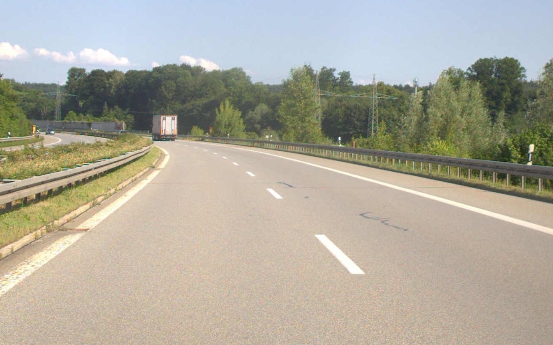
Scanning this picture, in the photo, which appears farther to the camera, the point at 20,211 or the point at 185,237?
the point at 20,211

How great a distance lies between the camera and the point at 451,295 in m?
13.7

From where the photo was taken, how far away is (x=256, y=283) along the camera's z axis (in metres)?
14.6

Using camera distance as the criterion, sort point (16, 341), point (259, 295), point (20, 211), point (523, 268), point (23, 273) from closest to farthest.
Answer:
point (16, 341) < point (259, 295) < point (23, 273) < point (523, 268) < point (20, 211)

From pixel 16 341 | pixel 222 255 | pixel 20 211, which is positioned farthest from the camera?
pixel 20 211

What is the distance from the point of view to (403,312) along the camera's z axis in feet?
40.3

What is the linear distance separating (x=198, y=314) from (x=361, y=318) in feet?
4.45

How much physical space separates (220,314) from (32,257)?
5.81m

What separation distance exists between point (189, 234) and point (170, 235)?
0.30 meters

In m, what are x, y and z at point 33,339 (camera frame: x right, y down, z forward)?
(-1.79, 1.23, 10.55)

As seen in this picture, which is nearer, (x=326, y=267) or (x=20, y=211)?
(x=326, y=267)

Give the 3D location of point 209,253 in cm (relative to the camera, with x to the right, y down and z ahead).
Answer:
(-85, 102, 1820)

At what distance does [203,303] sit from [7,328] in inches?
91.0

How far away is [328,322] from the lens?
11.6 meters

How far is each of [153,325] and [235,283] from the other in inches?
130

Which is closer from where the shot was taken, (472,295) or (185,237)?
(472,295)

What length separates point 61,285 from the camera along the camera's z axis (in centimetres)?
1421

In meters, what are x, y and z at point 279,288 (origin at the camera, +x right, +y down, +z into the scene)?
(0.03, 1.13, 14.06)

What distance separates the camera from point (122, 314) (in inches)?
473

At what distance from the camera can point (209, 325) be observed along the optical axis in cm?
1138

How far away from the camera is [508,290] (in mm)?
14129

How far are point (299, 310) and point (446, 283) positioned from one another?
269 cm

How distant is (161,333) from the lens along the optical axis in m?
10.9
